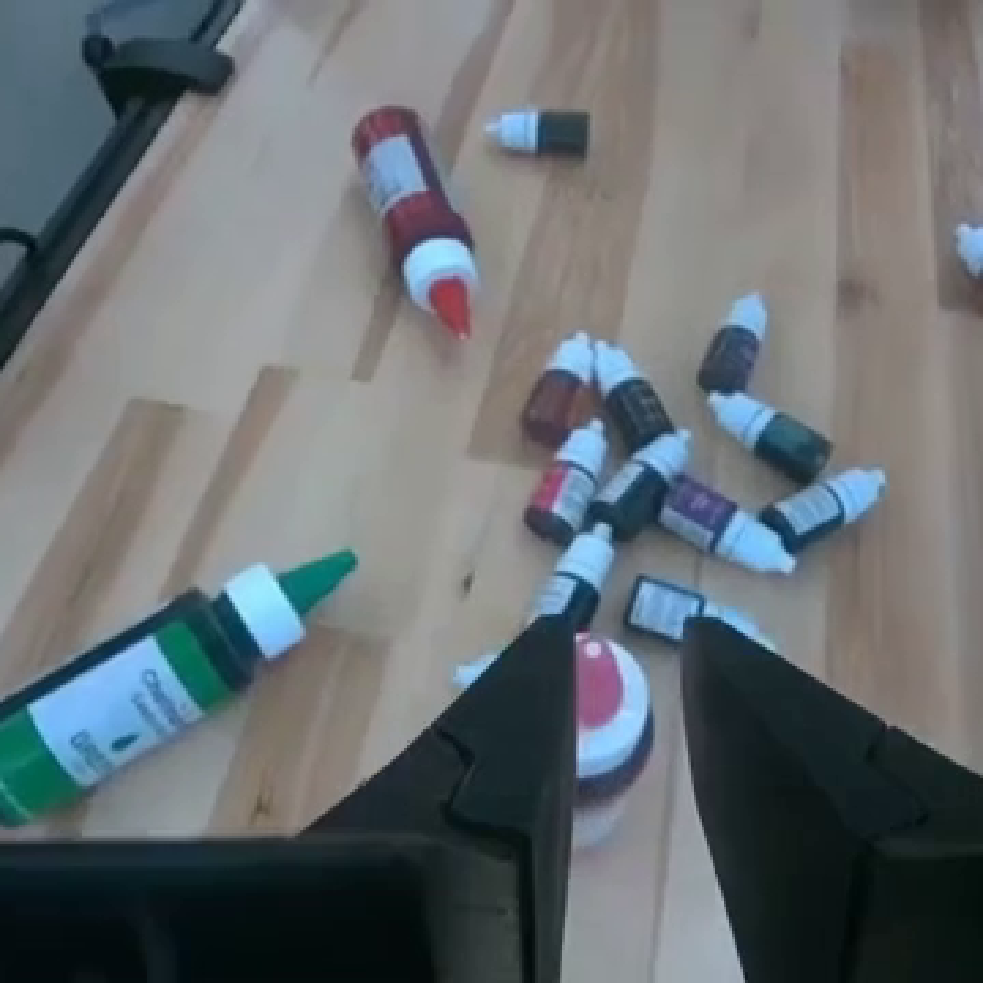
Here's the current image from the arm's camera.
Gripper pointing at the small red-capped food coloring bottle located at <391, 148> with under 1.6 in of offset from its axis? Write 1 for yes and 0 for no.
0
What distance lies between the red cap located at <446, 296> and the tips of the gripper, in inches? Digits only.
9.9
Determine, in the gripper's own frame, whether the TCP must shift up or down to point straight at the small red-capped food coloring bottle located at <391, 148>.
up
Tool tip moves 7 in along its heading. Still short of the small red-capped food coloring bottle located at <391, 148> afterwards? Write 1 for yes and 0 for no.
1
